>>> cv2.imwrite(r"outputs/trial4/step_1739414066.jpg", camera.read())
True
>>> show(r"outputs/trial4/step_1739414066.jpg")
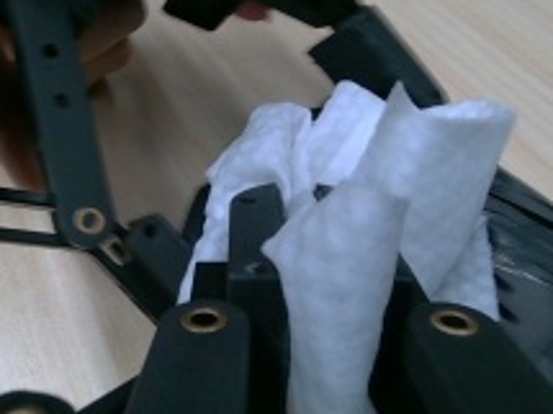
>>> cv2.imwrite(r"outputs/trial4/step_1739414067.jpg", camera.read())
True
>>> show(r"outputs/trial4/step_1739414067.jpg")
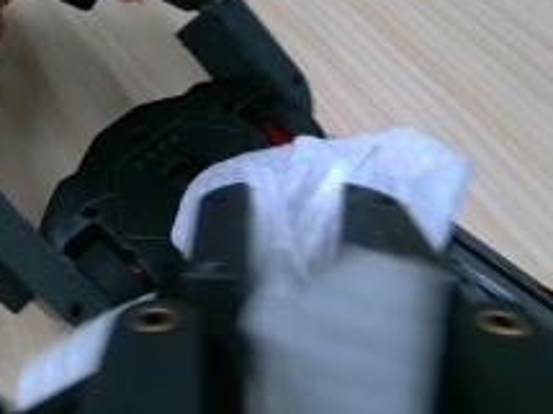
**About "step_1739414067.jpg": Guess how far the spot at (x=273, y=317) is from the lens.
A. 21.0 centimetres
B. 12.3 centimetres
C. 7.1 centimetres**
C.

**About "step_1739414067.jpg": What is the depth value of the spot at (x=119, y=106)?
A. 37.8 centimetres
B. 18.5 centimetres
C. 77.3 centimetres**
B.

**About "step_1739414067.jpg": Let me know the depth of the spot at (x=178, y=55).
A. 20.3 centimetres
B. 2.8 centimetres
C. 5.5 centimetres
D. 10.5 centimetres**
A.

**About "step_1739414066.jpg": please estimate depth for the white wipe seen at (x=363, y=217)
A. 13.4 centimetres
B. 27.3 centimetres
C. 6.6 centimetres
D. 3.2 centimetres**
C.

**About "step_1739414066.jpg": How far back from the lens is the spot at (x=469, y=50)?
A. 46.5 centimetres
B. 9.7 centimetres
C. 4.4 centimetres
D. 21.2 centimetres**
D.

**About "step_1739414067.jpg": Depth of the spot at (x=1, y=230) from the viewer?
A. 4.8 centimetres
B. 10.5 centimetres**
B.

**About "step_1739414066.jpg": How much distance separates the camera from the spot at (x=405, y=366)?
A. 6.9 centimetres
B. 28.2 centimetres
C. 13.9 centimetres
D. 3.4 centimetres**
A.

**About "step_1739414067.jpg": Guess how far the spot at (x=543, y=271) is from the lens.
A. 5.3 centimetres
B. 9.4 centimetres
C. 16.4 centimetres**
C.

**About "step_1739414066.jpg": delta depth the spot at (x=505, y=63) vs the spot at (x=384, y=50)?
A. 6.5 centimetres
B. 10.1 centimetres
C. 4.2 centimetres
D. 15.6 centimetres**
A.

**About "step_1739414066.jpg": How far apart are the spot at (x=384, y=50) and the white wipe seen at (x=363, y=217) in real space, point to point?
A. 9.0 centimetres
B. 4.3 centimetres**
A.

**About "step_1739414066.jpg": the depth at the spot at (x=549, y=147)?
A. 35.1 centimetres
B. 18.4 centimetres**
B.

